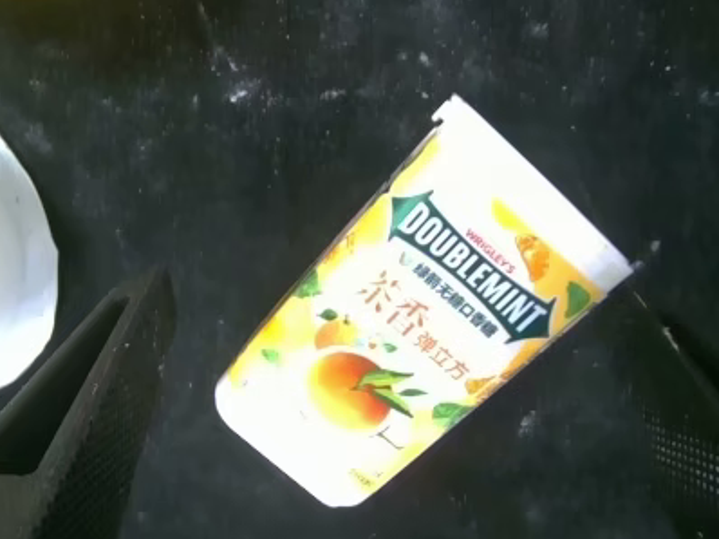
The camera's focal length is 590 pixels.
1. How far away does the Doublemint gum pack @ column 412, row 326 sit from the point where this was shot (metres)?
about 0.11 m
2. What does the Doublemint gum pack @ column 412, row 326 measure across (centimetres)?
about 4 cm
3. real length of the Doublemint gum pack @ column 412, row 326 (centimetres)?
about 8 cm
